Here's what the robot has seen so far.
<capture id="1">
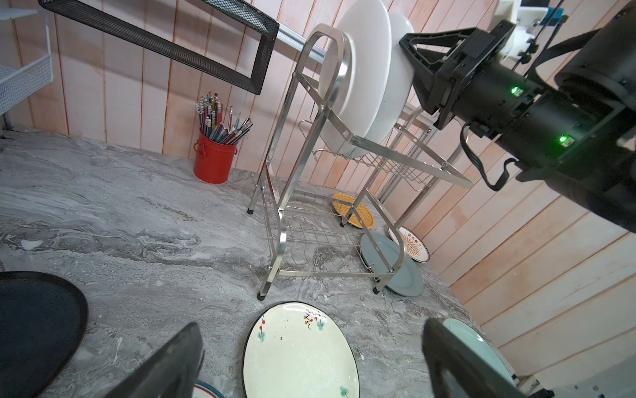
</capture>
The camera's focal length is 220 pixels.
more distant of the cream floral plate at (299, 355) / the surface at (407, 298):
surface at (407, 298)
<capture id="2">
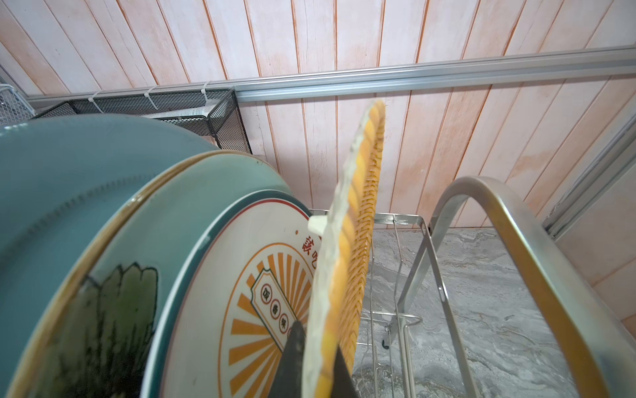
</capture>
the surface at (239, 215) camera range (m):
0.11
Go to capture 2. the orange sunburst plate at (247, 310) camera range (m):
0.11
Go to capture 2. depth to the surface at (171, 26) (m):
0.38
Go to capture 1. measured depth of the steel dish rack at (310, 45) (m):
0.38
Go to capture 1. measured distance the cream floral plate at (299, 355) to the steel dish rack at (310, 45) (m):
0.49
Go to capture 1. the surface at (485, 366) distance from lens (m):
0.07
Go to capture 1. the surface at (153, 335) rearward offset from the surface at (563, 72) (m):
0.11
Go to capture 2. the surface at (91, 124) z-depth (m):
0.10
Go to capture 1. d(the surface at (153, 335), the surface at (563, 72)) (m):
0.55
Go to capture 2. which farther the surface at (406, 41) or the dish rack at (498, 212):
surface at (406, 41)
